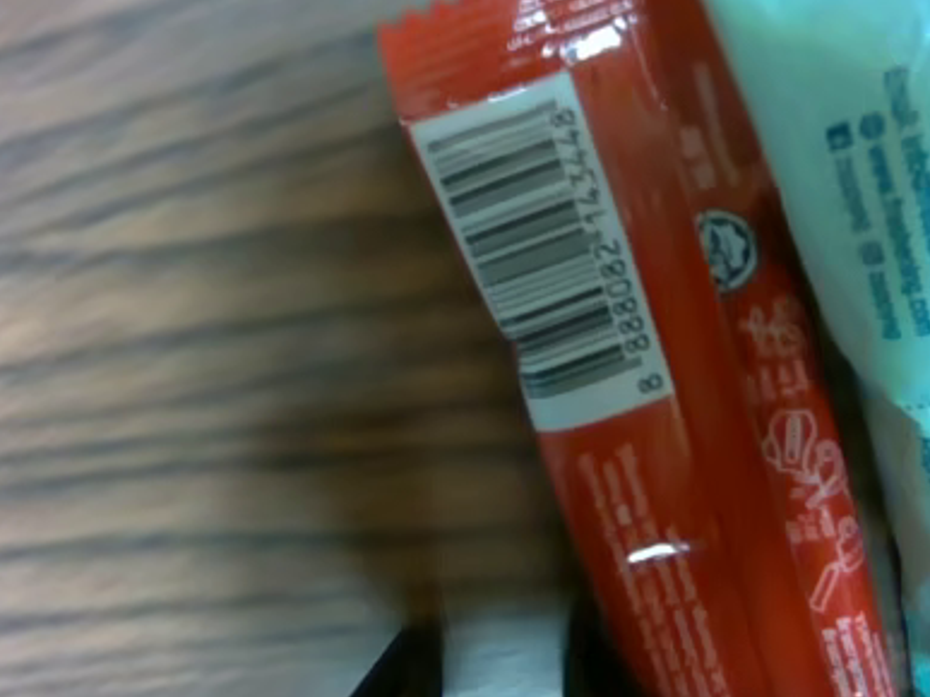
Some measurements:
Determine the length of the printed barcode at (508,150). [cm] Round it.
Around 3 centimeters long.

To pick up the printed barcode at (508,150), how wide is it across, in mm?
Around 14 millimeters across.

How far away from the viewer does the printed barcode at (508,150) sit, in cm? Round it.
Close to 7 centimeters.

